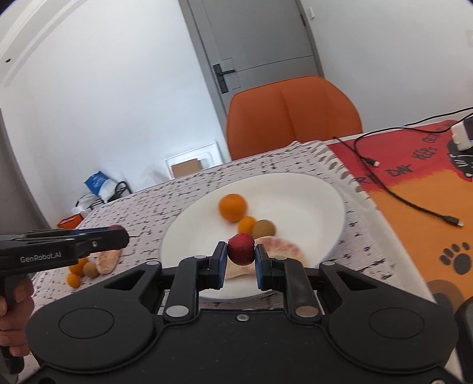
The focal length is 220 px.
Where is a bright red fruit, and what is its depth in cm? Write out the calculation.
Location: (241, 249)
Endpoints: (241, 233), (241, 265)
Span in pixels = 265 − 233 = 32 px
Physical span ≈ 1.9 cm
Distance from the camera = focal length × physical span ÷ span in pixels = 220 × 1.9 ÷ 32 = 13.1 cm
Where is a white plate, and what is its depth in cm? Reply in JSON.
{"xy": [310, 189], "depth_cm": 26.1}
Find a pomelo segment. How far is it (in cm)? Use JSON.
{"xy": [283, 246], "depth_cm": 19.9}
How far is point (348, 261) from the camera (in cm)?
18.5
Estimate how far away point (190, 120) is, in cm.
163.9
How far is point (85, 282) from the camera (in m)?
0.27
